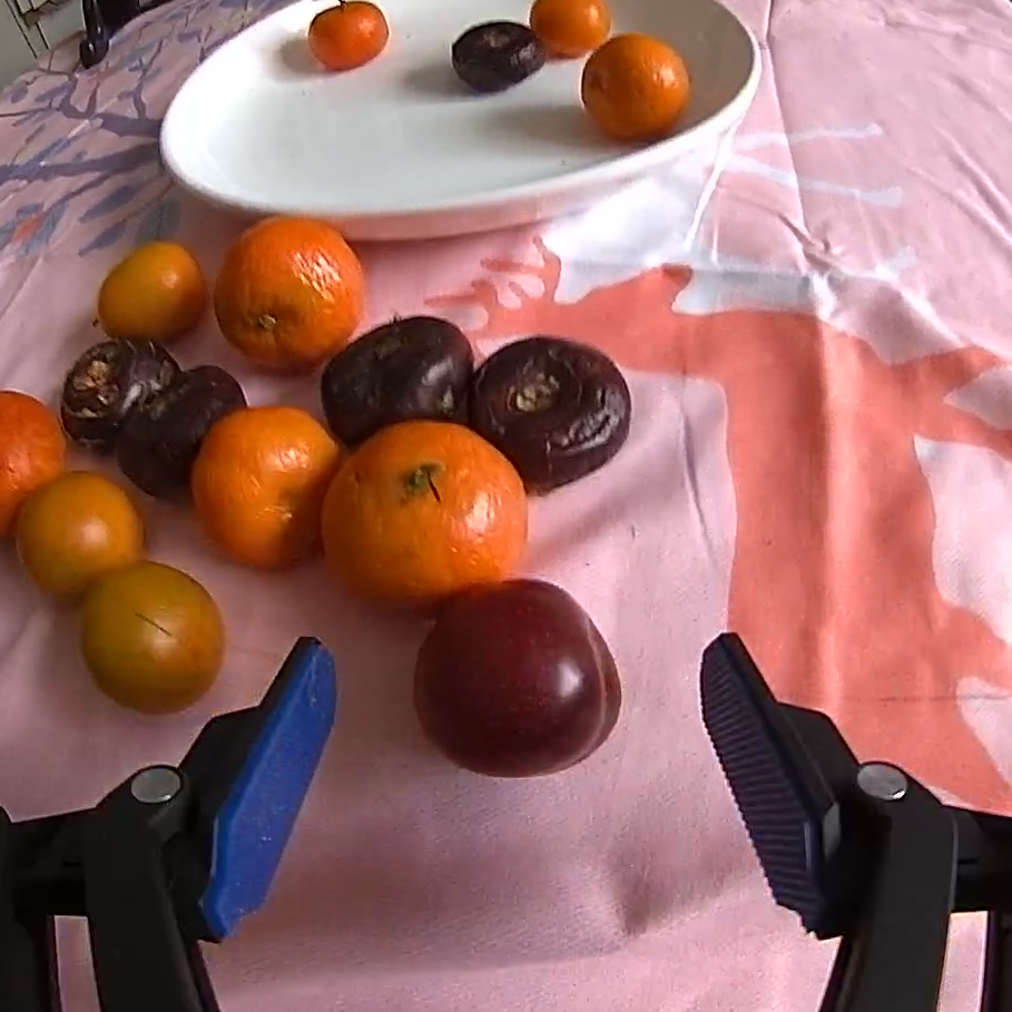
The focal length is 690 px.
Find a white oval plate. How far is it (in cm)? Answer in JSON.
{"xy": [308, 157], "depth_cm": 25.4}
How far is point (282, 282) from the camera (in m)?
0.174
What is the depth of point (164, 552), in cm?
17.1
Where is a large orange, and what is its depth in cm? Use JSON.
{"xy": [1, 459], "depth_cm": 15.7}
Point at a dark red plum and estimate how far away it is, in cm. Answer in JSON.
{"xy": [517, 679], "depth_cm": 11.4}
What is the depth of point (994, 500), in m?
0.153
